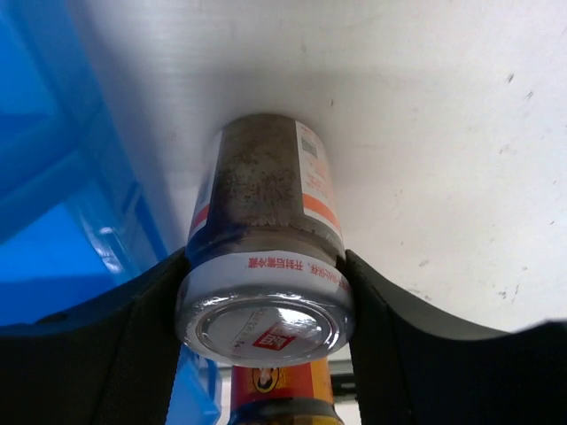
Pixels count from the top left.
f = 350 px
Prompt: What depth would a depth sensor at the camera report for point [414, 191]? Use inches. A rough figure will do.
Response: 8 inches

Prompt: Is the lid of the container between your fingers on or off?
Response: The lid is on and the container is shut.

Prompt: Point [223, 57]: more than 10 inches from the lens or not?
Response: no

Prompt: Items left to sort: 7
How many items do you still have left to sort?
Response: 7 items

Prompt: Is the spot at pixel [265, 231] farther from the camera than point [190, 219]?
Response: no

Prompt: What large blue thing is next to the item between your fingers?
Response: A blue plastic bin

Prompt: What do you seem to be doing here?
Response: Gripping a jar to move it

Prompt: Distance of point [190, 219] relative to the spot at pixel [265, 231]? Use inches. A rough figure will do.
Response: 4 inches

